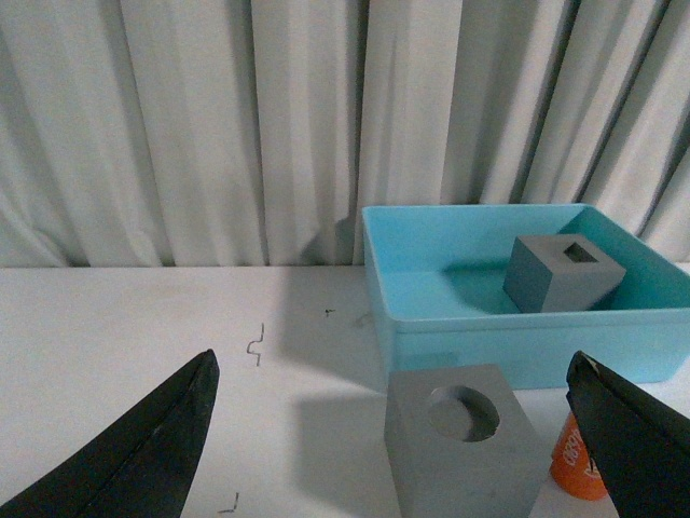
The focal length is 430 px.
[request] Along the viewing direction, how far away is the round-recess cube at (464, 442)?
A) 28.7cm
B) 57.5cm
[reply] A) 28.7cm
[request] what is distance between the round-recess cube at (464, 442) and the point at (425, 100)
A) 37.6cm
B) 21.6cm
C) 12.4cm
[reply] A) 37.6cm
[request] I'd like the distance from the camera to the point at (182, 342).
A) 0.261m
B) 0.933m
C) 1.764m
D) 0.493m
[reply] D) 0.493m
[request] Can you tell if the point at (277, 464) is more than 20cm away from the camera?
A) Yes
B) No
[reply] A) Yes
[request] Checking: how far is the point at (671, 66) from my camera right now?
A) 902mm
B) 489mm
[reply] B) 489mm
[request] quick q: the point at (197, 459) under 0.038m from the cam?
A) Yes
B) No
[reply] B) No
